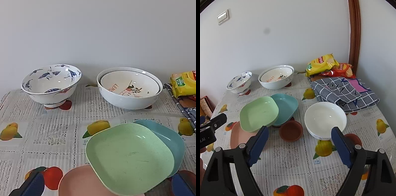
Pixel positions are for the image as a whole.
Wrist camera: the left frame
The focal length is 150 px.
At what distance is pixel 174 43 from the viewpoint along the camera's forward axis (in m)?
0.507

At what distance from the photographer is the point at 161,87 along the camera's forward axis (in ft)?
1.408

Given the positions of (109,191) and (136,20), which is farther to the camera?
(136,20)

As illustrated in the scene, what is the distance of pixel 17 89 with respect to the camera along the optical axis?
1.796ft

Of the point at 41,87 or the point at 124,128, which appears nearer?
the point at 124,128

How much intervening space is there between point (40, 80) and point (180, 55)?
529 mm

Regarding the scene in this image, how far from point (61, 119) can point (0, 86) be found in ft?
1.159

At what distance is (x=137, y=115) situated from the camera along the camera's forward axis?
16.03 inches

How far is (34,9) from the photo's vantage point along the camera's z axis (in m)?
0.415

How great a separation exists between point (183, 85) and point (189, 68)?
169 millimetres

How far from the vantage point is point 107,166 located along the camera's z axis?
0.838ft

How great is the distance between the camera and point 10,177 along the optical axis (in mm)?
256

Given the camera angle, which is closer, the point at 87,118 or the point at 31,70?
the point at 87,118

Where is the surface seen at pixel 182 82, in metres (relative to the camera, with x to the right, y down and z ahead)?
(0.284, -0.064, 0.465)

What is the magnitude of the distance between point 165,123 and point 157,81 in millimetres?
148

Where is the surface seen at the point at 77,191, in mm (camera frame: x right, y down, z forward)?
(-40, 164, 235)

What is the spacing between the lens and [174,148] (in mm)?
308
